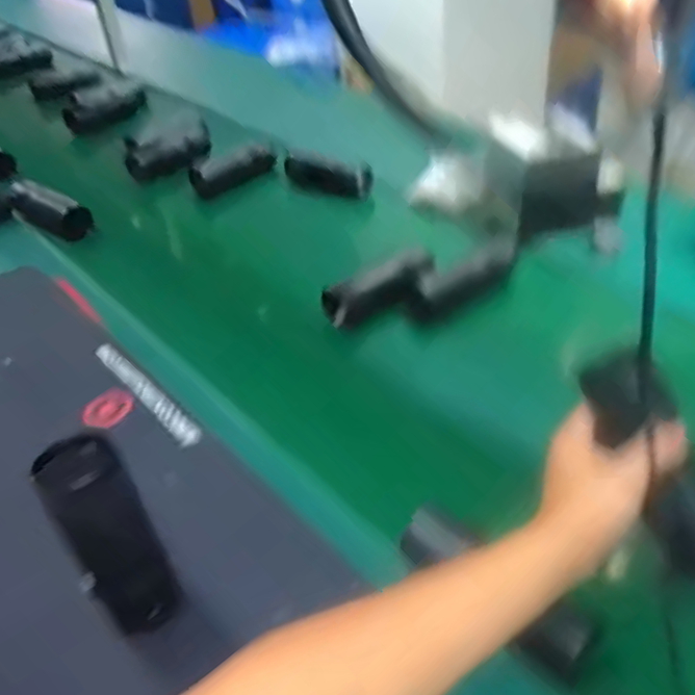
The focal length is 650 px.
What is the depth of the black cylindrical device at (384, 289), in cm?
89.6
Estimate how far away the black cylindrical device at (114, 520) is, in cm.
47.7
